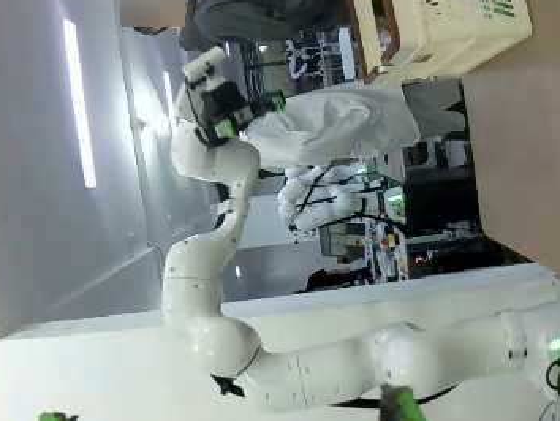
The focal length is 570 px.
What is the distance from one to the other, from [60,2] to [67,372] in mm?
2200

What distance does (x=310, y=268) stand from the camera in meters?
5.558

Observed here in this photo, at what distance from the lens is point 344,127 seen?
6.335 ft

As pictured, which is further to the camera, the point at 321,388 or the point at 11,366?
the point at 11,366

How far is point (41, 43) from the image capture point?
2.757 m

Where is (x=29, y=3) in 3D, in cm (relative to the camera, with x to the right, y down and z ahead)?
(-129.4, -111.4, 266.2)

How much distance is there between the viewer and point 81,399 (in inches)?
77.22

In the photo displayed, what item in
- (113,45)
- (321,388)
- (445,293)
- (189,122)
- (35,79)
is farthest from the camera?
(113,45)

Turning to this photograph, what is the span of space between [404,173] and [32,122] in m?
1.859

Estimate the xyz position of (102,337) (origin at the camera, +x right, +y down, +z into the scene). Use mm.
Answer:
(-641, 458, 1945)

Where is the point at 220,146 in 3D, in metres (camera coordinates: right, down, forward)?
(-0.111, -0.122, 1.062)

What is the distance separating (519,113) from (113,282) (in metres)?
2.777

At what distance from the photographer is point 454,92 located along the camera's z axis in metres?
2.024

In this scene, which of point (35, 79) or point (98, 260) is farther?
point (98, 260)

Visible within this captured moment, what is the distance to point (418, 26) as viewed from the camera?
73.3 cm

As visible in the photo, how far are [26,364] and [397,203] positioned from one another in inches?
74.83

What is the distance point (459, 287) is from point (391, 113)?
65.0cm

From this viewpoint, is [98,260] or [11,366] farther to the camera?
[98,260]

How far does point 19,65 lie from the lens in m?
2.511

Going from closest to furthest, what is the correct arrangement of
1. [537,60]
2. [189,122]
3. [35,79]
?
[537,60] → [189,122] → [35,79]

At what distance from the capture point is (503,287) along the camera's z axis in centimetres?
187.7

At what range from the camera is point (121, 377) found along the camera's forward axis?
6.414 ft

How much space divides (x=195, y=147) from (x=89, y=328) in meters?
1.250
